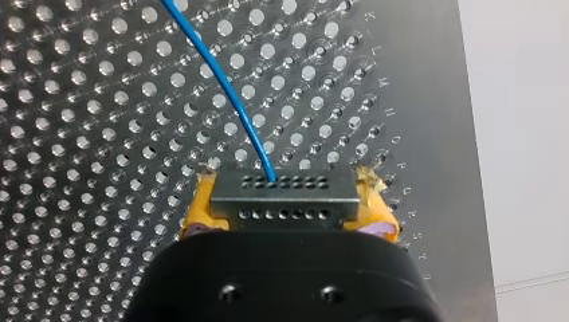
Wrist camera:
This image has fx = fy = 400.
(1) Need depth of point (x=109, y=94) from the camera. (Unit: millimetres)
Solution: It's roughly 262 mm from the lens.
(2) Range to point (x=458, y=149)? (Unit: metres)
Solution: Point (x=458, y=149) sits about 0.270 m away.
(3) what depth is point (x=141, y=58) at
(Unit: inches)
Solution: It's roughly 9.9 in from the lens.
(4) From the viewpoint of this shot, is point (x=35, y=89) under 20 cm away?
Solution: No
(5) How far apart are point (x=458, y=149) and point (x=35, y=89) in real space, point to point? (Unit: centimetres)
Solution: Looks like 28.1 cm.
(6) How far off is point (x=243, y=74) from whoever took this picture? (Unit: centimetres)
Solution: It's roughly 25.3 cm from the lens.
